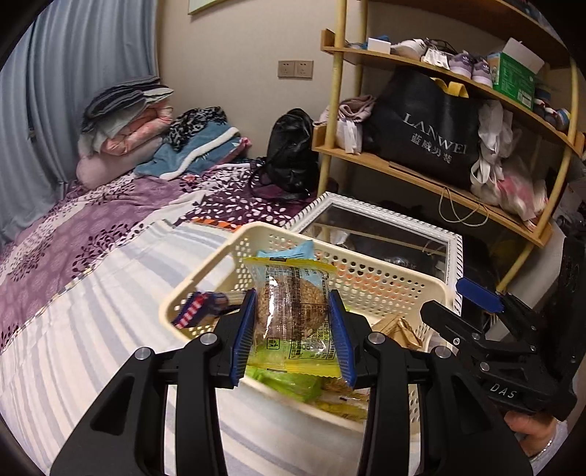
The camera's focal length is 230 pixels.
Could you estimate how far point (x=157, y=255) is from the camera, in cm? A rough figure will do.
44
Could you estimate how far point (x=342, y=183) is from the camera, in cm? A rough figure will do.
94
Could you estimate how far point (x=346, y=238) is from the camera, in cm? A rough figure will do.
50
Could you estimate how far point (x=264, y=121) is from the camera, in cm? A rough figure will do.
100
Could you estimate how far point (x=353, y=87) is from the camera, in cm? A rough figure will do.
67
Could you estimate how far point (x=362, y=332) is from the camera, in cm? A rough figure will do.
8
